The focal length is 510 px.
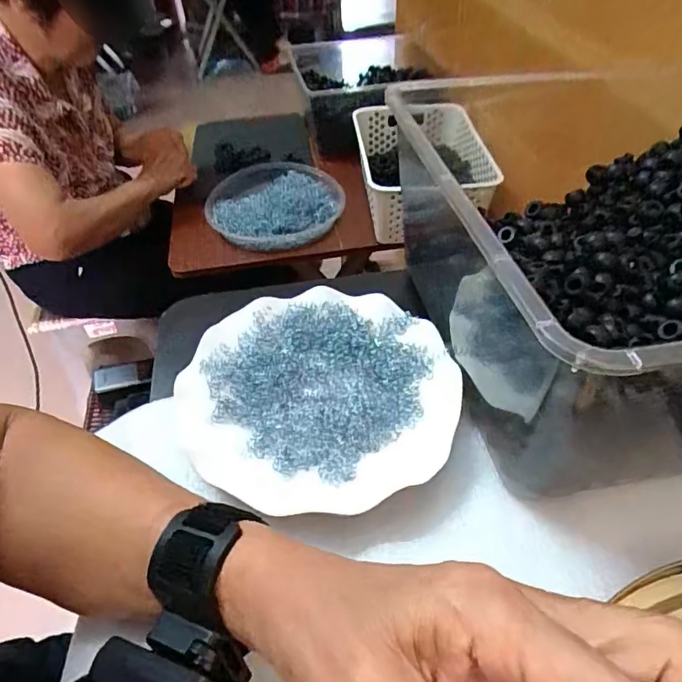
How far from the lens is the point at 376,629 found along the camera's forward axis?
0.483 feet

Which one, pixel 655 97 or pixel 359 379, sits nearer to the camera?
pixel 359 379

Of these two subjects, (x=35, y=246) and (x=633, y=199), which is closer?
(x=633, y=199)

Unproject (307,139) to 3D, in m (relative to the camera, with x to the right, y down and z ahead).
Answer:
(-0.072, -0.432, 1.094)

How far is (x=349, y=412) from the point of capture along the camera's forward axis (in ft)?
1.09

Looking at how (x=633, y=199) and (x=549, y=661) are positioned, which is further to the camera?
(x=633, y=199)

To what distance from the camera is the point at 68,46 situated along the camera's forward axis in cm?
78.1

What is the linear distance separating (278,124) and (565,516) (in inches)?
40.43

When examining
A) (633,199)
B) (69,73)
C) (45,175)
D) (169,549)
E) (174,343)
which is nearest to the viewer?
(169,549)

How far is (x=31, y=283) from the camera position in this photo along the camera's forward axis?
40.42 inches

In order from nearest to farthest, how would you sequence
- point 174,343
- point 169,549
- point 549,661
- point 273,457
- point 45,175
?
1. point 549,661
2. point 169,549
3. point 273,457
4. point 45,175
5. point 174,343

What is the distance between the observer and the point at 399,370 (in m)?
0.35

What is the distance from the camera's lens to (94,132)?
3.357ft

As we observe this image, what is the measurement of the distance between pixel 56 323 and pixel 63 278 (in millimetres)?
123

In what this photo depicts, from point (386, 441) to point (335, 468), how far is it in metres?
0.04

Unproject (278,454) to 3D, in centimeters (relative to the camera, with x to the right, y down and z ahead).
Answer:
(-3.9, 7.1, 31.7)

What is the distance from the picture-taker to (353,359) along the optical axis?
0.36m

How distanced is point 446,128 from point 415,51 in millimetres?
320

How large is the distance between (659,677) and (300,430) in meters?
0.22

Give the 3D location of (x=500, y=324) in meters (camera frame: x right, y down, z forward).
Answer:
(0.116, -0.012, 0.368)

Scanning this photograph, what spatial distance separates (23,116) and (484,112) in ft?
2.85

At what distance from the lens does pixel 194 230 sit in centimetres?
103.3

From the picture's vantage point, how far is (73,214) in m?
0.80
